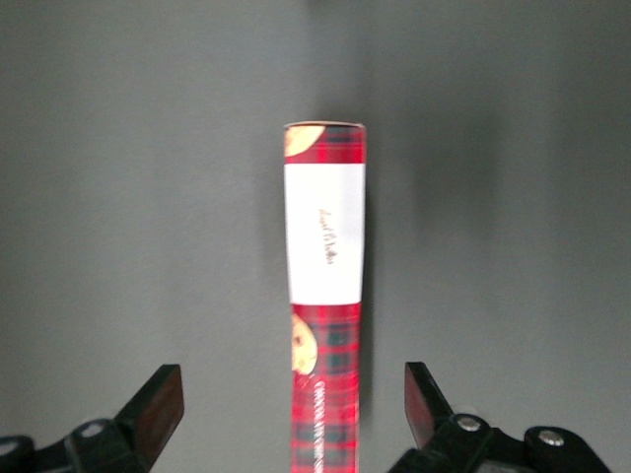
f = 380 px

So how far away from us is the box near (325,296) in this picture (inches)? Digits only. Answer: 7.8
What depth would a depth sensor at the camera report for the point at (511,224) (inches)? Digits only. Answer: 10.7
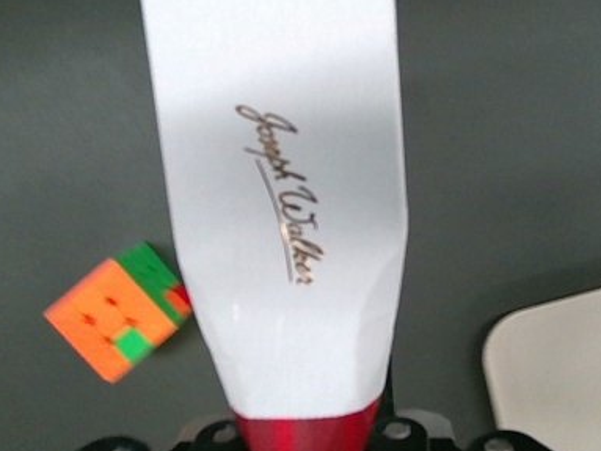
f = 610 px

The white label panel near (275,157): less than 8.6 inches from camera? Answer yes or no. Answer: yes
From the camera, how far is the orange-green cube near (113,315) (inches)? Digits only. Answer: 15.1
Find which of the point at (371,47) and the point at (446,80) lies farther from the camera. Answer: point at (446,80)
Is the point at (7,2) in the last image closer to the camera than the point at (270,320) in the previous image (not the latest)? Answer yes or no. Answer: no
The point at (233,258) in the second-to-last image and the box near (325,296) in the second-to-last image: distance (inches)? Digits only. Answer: 4.4
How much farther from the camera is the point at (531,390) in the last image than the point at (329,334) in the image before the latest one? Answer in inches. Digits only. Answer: 9.2
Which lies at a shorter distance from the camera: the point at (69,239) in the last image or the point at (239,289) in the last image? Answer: point at (239,289) in the last image
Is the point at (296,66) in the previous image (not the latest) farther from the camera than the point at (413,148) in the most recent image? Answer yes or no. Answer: no
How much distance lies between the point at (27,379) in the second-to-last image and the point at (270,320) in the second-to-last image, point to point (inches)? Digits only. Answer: 8.2
